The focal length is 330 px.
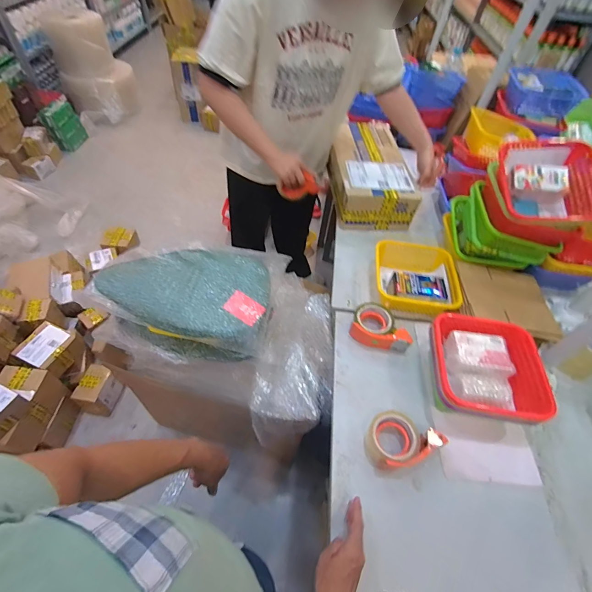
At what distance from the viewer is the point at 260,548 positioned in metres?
1.19

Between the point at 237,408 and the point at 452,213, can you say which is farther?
the point at 237,408

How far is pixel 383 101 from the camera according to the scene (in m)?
1.11

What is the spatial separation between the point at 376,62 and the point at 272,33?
0.36 metres

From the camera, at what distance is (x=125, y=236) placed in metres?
1.94

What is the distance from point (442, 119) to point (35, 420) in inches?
78.25

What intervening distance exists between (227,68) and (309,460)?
1384 millimetres

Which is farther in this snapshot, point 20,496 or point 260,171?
point 260,171

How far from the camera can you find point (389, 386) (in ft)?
2.52

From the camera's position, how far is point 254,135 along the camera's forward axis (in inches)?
38.23

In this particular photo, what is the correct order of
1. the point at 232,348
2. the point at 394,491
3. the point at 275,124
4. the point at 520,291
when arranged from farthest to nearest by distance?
1. the point at 275,124
2. the point at 520,291
3. the point at 232,348
4. the point at 394,491

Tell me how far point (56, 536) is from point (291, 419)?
2.272 ft

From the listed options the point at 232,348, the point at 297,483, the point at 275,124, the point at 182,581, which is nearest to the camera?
the point at 182,581

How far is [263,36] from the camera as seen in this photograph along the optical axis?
830mm

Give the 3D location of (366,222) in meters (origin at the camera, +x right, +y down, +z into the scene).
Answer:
(0.236, -0.246, 1.097)

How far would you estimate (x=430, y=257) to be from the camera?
3.376ft

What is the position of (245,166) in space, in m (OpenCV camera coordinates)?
(-0.181, -0.470, 1.187)

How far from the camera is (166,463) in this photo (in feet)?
1.61

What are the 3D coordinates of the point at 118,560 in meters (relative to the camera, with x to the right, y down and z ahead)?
(-0.107, 0.160, 0.199)

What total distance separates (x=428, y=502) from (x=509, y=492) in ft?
0.56

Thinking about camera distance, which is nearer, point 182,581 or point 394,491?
point 182,581

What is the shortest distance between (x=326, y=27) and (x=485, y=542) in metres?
1.24

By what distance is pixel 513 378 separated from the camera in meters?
0.72
